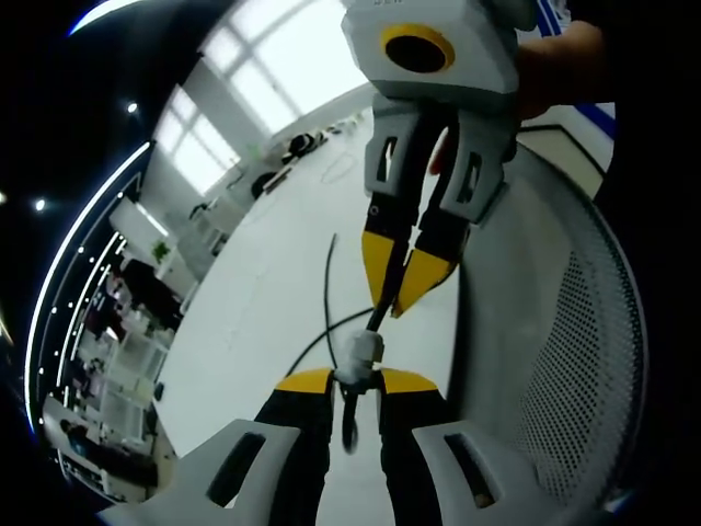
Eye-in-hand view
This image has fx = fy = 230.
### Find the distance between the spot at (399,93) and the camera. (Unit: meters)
0.099 m.

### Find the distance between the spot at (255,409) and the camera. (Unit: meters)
0.388 m.

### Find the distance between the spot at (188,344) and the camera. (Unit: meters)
0.719 m.

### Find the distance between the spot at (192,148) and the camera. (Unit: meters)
2.528 m.

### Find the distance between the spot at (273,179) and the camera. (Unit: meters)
1.349 m.

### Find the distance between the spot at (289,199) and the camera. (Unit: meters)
1.002 m.

